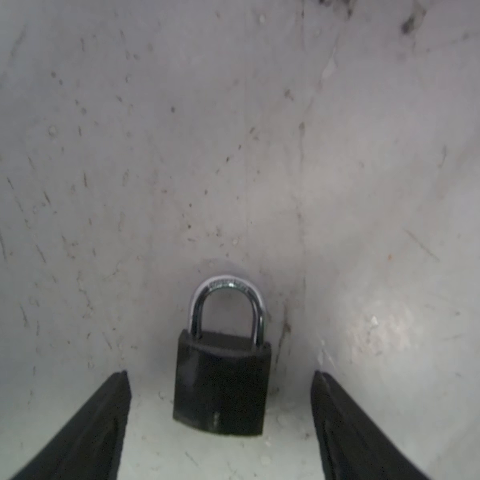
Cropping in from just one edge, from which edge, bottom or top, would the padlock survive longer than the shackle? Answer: Top.
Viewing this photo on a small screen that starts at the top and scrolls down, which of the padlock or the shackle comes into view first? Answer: The shackle.
